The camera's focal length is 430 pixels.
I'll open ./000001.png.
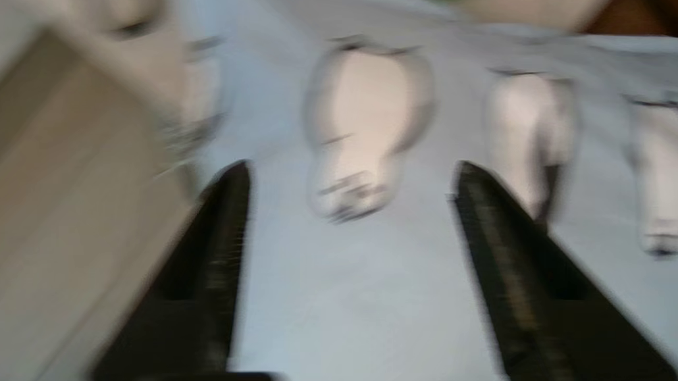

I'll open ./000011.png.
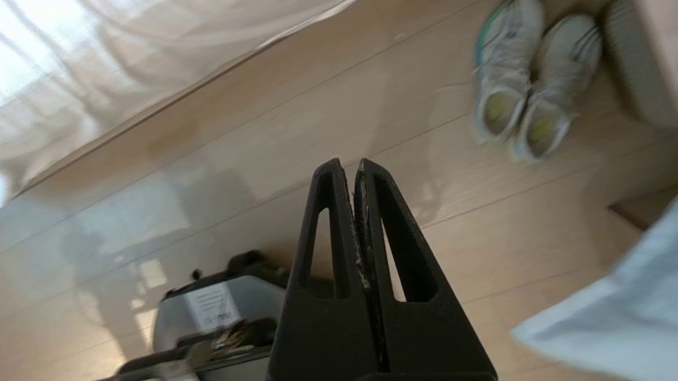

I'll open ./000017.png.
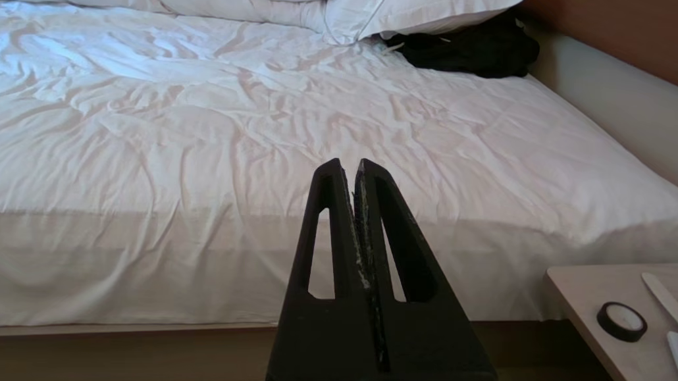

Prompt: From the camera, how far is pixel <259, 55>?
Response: 1166 mm.

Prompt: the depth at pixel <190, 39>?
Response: 1231 mm.

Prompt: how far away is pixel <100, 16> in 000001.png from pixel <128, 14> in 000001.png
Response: 23 mm.

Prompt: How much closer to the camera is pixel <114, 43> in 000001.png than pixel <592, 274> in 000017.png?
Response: 327 mm.

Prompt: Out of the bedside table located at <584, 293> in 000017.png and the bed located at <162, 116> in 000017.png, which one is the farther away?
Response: The bed.

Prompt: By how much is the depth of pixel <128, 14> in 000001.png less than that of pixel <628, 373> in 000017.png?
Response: 177 mm.

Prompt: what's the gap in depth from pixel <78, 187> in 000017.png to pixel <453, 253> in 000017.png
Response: 94 mm.

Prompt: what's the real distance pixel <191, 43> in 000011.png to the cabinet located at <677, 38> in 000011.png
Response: 508 mm.

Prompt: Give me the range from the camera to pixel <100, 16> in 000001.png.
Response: 365 mm.

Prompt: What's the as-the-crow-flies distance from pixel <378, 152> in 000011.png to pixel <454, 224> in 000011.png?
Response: 252 mm.

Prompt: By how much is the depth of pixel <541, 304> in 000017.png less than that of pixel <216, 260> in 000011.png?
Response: 391 mm.

